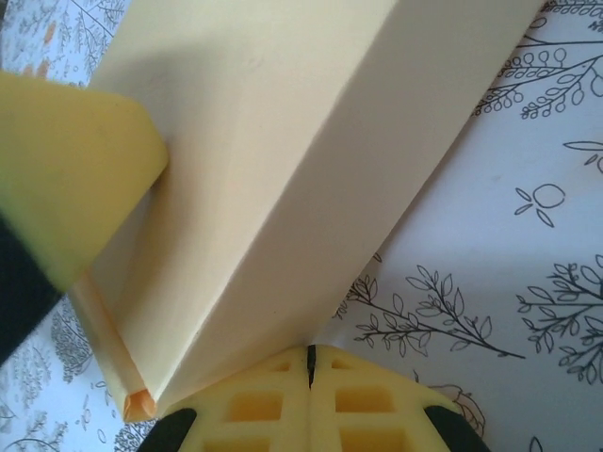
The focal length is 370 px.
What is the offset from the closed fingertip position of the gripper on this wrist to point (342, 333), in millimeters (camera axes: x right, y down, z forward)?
(10, -4, 13)

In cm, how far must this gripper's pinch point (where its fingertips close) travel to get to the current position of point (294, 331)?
1.2

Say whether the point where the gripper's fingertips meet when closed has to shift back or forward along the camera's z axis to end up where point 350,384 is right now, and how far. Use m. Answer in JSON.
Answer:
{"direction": "back", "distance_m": 0.023}

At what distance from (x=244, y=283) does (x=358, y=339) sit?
0.049 m

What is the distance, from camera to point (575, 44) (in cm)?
8.4

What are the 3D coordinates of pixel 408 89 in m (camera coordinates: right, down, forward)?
(0.019, -0.025, 0.067)

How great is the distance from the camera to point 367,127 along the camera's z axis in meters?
0.066

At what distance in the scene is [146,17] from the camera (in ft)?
0.348

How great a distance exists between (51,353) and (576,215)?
25.4 cm

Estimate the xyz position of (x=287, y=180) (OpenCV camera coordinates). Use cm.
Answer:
(-0.3, -0.8, 6.1)

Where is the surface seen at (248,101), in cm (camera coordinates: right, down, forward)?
(-1.1, -2.4, 7.1)

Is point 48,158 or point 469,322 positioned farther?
point 469,322

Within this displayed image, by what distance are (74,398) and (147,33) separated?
7.14 inches

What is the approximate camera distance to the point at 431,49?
65mm

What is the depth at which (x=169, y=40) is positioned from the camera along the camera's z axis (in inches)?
3.75

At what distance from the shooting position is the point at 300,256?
73mm

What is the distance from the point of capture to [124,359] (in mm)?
82

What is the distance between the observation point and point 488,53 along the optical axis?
0.256 feet

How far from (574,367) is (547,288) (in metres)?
0.016

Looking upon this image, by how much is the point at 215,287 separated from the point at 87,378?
16.2cm

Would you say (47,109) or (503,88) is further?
(503,88)

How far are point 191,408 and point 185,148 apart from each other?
52mm

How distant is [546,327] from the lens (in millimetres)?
78

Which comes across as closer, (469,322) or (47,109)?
(47,109)

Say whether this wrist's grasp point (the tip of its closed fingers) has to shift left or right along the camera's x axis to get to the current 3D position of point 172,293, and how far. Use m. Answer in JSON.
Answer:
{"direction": "left", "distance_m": 0.028}
